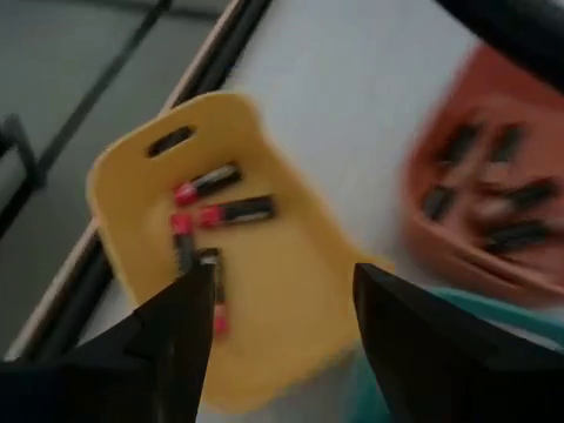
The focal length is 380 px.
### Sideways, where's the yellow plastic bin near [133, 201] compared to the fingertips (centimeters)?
Left: 8.0 centimeters.

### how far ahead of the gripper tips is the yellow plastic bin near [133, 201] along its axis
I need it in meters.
0.124 meters.

